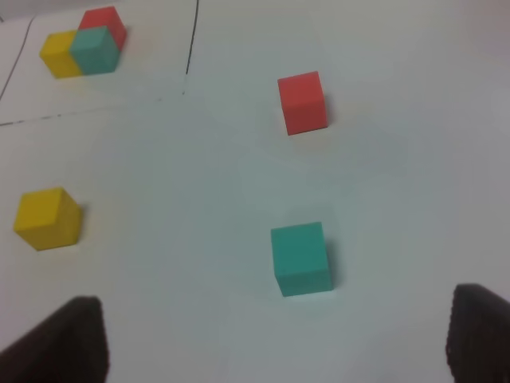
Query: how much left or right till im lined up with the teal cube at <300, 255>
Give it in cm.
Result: Probably 3.0 cm to the right.
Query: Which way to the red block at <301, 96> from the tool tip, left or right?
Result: Should be right.
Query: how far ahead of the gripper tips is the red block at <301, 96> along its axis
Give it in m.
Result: About 0.353 m.
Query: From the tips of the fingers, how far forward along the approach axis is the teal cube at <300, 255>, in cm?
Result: Looks like 20.8 cm.
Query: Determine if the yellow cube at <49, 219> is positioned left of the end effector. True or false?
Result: true
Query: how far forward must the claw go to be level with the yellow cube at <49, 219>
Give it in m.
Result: About 0.274 m, forward only.
